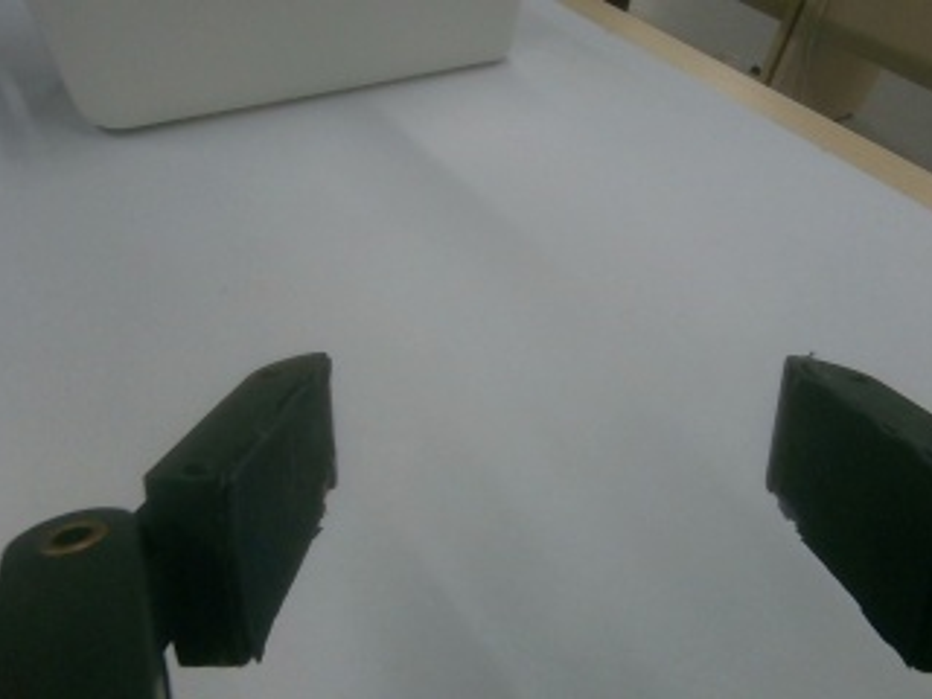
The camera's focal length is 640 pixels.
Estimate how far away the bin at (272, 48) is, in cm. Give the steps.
Actual span ≈ 23.7 cm
Edge pixels: (56, 65), (479, 65)
Span in pixels = 479 - 56 = 423 px
Distance = focal length × actual span / span in pixels = 640 × 23.7 / 423 = 35.9 cm
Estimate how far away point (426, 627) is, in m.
0.172
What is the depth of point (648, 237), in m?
0.309
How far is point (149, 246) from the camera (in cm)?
26.5
